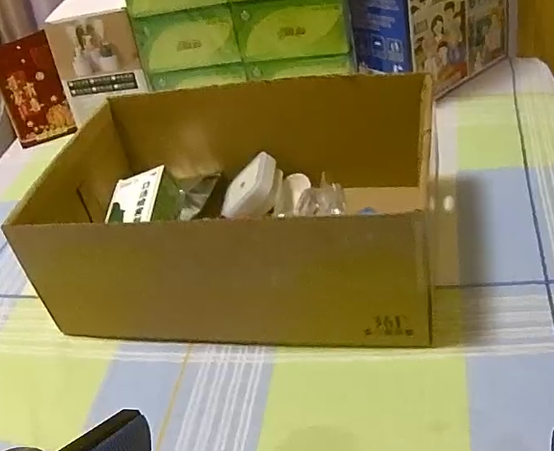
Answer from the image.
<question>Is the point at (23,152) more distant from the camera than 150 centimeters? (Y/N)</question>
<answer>N</answer>
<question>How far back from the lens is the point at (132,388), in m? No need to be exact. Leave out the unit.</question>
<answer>0.47</answer>
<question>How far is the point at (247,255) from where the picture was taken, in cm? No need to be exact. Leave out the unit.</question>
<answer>42</answer>
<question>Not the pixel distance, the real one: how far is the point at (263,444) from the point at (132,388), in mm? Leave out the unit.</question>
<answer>125</answer>
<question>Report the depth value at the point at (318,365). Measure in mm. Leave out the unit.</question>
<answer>454</answer>
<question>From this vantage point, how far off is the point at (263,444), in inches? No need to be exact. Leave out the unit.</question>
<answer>16</answer>
